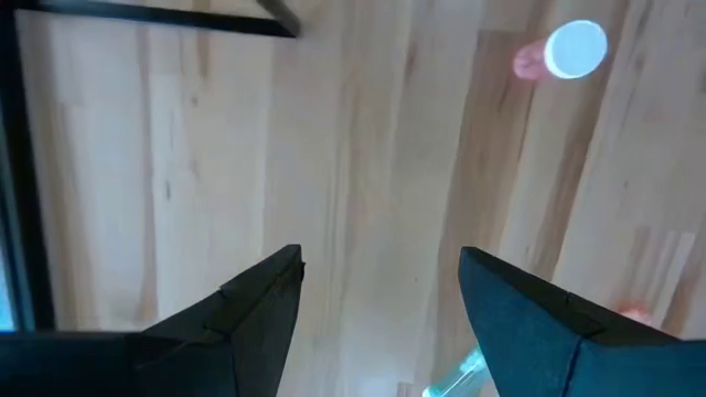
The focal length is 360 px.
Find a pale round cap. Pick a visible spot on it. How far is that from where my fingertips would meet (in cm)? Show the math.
Where the fingertips would meet: pixel (388, 263), depth ≈ 11.0 cm
Pale round cap: pixel (577, 43), depth ≈ 17.0 cm
Ahead = object depth − fingertip depth = 17.0 − 11.0 = 6.0 cm
Right of the fingertips ≈ 9.7 cm
Down from the fingertips ≈ -9.5 cm
Straight-line distance = √(ahead² + right² + down²) = √(6.0² + 9.7² + (-9.5)²) = 14.8 cm
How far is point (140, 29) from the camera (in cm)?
24.4
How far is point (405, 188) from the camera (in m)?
0.256
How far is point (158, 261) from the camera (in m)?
0.286
